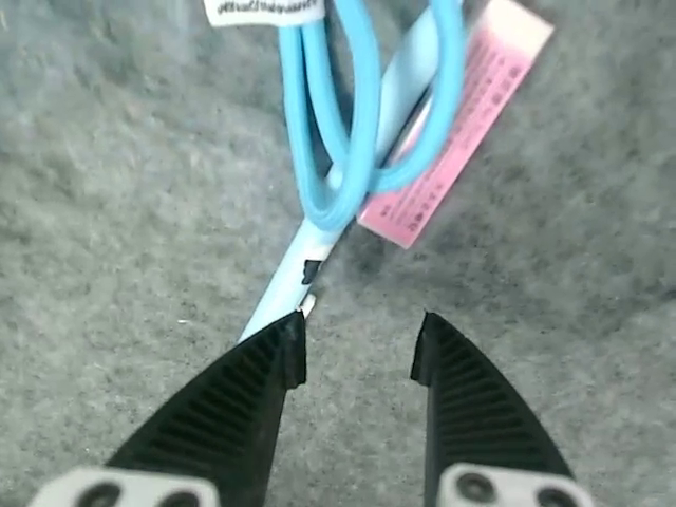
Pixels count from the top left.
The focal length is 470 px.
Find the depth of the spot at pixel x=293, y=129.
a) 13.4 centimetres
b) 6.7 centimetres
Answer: a
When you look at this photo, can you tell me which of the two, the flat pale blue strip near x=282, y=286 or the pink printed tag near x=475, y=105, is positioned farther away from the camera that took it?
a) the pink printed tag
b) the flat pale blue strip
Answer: b
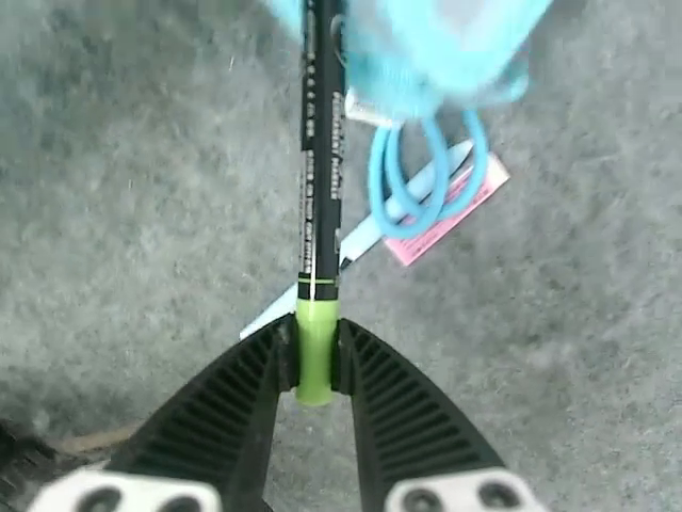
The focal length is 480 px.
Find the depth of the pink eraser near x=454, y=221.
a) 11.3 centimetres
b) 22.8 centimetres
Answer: b
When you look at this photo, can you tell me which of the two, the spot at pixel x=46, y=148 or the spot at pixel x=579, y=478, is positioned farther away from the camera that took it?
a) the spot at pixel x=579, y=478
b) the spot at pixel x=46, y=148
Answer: a
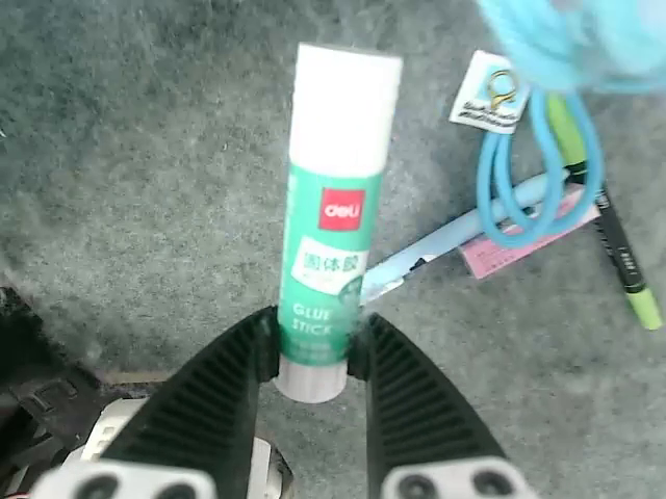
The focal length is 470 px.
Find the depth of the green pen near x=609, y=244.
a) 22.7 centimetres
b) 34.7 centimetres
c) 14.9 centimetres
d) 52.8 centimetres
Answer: a
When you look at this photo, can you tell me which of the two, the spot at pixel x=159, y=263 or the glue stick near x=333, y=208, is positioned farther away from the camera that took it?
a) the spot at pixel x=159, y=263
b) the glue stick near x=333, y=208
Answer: a
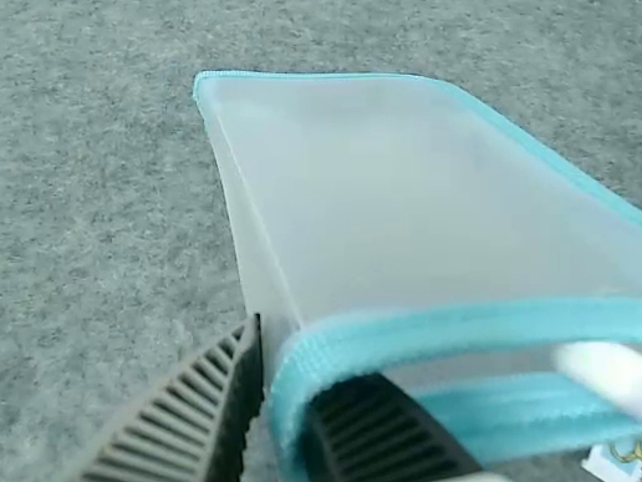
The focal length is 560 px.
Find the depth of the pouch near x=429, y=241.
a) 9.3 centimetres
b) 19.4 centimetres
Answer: b
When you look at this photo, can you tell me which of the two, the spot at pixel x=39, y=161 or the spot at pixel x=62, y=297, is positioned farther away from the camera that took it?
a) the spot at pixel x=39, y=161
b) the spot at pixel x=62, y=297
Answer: a
